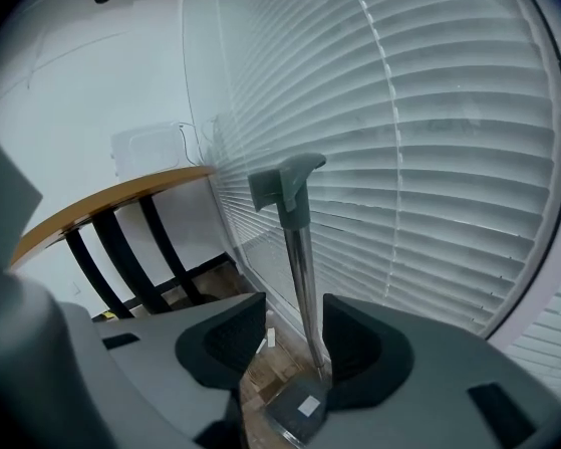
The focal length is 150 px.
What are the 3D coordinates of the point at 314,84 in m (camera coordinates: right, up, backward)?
(0.040, 0.180, -0.151)

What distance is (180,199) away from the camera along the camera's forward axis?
0.931 m

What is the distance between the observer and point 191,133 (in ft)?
2.376

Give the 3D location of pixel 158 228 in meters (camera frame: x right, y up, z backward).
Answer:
(-0.611, -0.019, -0.658)

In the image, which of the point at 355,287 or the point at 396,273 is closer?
the point at 396,273

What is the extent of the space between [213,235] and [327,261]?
102.0cm

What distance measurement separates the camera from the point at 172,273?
976 mm

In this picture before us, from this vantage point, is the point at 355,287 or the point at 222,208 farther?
the point at 222,208

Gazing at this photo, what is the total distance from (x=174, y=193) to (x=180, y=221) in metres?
0.192

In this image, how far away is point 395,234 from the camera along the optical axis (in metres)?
0.149

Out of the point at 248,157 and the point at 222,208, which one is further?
the point at 222,208

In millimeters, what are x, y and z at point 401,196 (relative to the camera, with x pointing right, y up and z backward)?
(126, 30, -129)

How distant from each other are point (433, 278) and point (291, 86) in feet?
1.051

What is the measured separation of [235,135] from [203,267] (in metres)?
1.027

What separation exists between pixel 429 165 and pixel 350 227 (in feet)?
0.418

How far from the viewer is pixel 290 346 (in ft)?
1.791

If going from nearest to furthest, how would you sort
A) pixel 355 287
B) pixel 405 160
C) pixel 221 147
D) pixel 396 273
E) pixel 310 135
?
1. pixel 405 160
2. pixel 396 273
3. pixel 310 135
4. pixel 355 287
5. pixel 221 147

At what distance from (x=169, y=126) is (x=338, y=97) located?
66.5 centimetres

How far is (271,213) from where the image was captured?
388mm

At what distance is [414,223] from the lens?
4.96 inches

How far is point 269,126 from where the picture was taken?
25.7cm

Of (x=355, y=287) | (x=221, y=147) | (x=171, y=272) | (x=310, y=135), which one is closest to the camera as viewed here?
(x=310, y=135)

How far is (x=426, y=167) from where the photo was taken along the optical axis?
98 mm
